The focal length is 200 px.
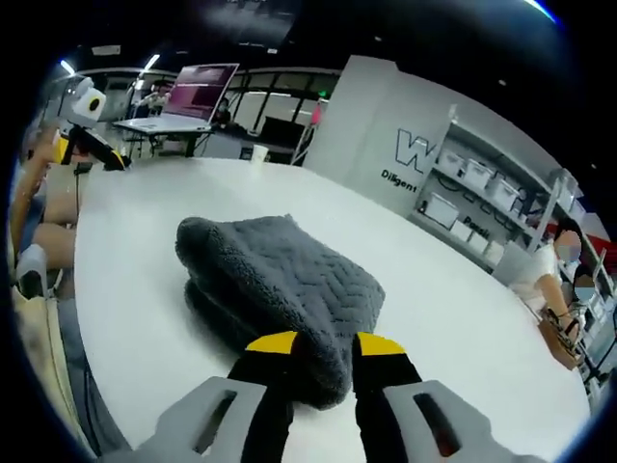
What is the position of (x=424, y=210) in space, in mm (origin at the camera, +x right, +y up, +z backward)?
(1208, 336, -2096)

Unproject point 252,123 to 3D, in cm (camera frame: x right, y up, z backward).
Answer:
(-155.1, 269.6, -399.5)

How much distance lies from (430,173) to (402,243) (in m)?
2.20

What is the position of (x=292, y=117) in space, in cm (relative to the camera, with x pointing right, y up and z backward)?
(-53.0, 246.7, -353.5)

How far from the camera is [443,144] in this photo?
6.754 feet

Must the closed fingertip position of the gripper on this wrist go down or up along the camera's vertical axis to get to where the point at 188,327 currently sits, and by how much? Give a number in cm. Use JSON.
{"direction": "down", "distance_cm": 2.6}

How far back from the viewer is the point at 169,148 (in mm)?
2844

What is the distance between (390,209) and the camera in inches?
103.52

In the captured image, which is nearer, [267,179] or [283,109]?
[267,179]

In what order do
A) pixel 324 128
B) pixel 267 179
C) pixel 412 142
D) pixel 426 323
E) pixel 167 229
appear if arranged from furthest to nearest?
pixel 324 128 > pixel 412 142 > pixel 267 179 > pixel 426 323 > pixel 167 229

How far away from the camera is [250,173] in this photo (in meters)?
0.69

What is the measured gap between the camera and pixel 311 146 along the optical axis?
2.73 meters

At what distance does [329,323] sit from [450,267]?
2.163 ft

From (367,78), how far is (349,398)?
3.25m

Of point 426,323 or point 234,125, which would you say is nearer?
point 426,323

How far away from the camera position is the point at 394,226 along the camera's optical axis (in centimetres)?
78.1

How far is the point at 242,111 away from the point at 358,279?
536.1 centimetres

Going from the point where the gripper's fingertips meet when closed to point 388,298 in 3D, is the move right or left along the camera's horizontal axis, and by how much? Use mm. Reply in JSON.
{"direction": "right", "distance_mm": 103}

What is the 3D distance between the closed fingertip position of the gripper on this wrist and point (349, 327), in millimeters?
41

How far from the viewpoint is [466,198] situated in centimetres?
209.8

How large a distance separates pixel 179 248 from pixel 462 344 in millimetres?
421

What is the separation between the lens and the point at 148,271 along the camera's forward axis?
0.568 ft

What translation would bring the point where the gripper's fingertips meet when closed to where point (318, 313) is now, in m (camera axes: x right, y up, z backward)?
(-0.012, -0.002, -0.024)

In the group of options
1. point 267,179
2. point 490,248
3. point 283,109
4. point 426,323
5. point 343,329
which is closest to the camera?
point 343,329

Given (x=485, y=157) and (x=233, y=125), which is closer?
(x=485, y=157)

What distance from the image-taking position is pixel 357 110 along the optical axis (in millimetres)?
2392

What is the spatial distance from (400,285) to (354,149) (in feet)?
8.53
